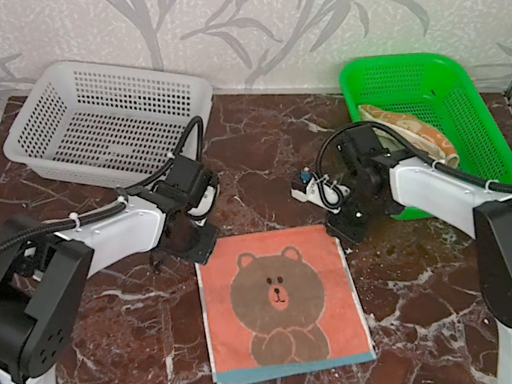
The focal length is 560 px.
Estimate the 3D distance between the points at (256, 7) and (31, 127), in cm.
50.4
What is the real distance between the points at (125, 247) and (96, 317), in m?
0.335
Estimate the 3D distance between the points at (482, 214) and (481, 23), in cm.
73.1
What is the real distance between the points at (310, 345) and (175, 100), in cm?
54.9
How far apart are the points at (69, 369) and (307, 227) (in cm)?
46.5
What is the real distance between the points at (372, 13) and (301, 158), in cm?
32.8
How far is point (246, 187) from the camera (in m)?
1.086
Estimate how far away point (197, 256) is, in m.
0.876
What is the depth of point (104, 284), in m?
0.951
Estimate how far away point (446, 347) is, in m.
0.884
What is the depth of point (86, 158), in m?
1.120
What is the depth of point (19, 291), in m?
0.526
